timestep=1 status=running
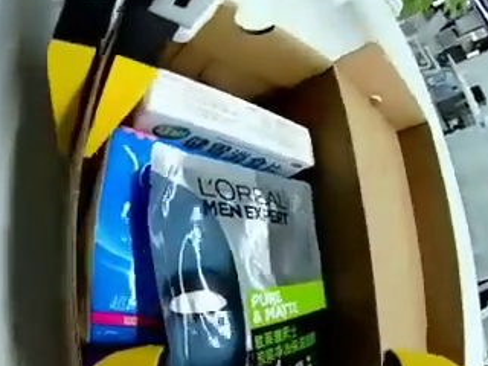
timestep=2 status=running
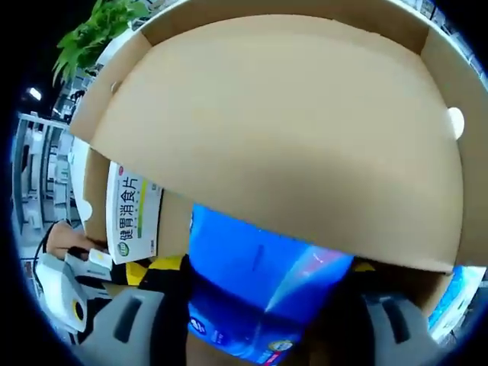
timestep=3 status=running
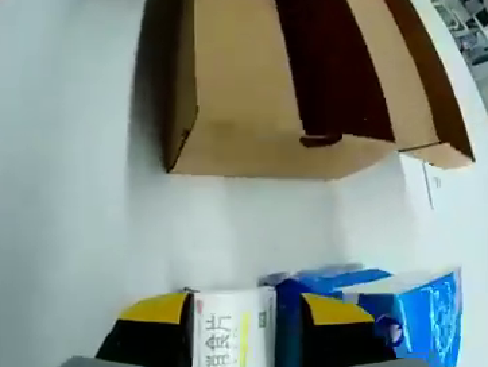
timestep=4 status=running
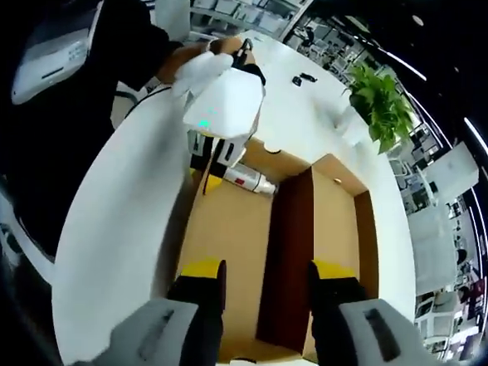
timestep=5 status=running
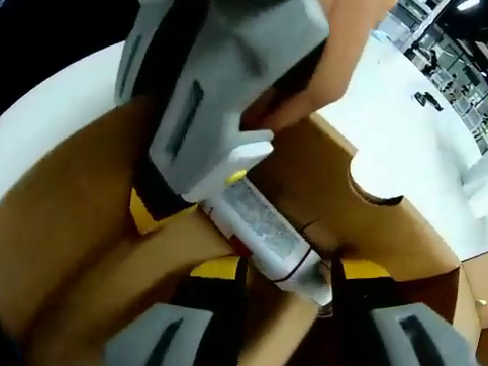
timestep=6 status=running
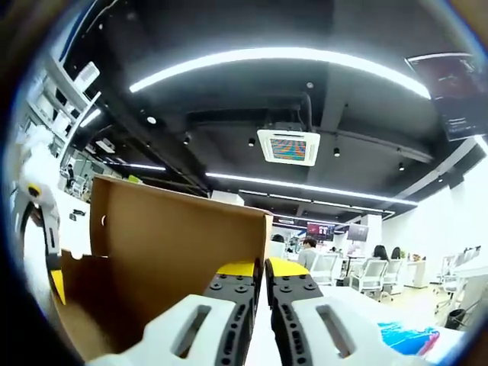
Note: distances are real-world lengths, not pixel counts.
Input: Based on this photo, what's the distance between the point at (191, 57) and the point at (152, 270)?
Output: 202.0 cm.
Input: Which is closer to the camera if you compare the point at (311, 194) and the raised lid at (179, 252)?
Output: The raised lid at (179, 252).
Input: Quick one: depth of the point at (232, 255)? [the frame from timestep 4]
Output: 25.2 cm.
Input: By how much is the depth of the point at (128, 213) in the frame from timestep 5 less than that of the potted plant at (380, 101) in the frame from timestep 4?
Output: 31.4 cm.
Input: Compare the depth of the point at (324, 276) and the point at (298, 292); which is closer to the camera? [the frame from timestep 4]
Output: The point at (324, 276).
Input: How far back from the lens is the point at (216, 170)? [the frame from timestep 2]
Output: 5.1 cm.
